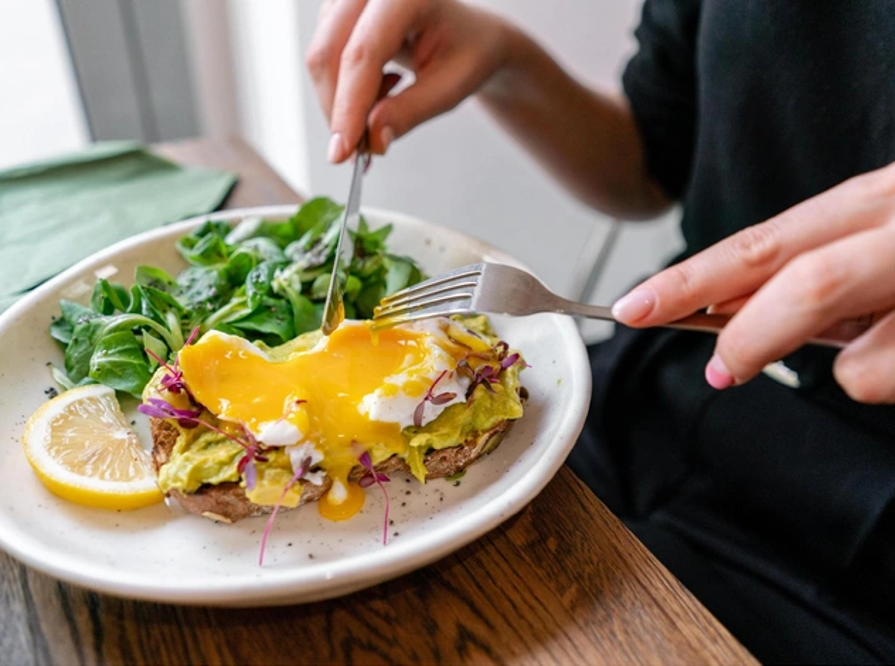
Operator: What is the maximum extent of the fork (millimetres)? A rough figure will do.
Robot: That's around 185 mm.
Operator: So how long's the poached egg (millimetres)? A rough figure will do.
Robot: About 105 mm, I think.
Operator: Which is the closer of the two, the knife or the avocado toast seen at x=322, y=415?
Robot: The avocado toast is nearer.
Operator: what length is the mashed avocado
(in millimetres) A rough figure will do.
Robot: Approximately 142 mm.
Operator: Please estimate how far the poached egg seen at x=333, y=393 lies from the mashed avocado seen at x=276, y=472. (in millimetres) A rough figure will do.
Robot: Roughly 38 mm.
